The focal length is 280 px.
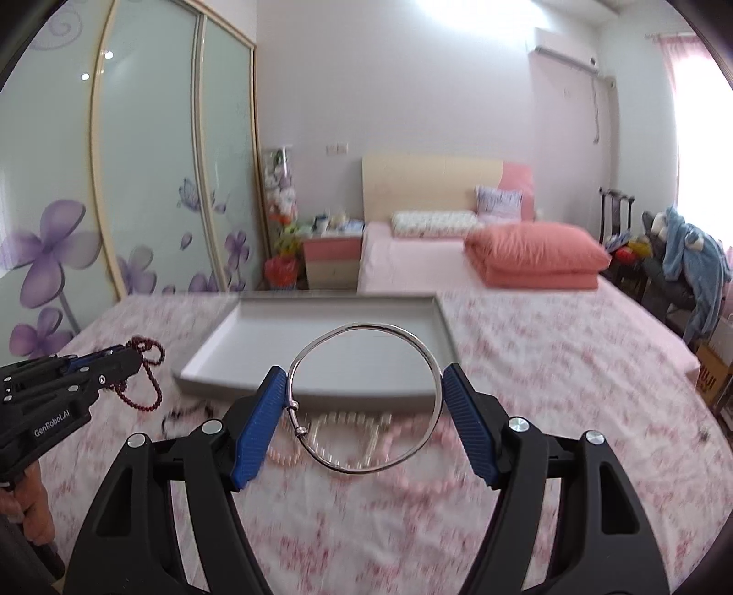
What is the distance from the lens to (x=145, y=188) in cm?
94.0

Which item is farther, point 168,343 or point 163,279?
point 163,279

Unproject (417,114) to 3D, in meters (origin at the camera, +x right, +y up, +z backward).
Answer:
(0.415, 1.473, -1.909)

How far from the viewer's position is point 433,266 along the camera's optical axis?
143.1cm

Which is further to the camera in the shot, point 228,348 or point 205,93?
point 205,93

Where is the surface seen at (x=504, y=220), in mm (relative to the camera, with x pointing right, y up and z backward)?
(1073, 593, -1947)

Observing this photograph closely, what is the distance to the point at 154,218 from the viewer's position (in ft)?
3.39

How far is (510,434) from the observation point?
0.217ft

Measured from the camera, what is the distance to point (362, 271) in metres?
1.48

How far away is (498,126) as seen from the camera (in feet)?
6.19

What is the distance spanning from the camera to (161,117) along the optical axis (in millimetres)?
921

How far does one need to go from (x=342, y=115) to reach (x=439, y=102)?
80.2 cm

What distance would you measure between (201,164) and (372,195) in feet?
4.33

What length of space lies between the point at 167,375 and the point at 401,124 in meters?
2.29

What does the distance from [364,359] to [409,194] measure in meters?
2.04

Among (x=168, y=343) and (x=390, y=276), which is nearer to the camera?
(x=168, y=343)

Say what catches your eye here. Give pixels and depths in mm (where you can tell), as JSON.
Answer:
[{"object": "small dark strand", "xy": [183, 414]}, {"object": "thin silver metal bangle", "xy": [367, 398]}, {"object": "pink floral bedspread", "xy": [527, 348], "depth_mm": 334}]

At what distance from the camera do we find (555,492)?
0.15 metres
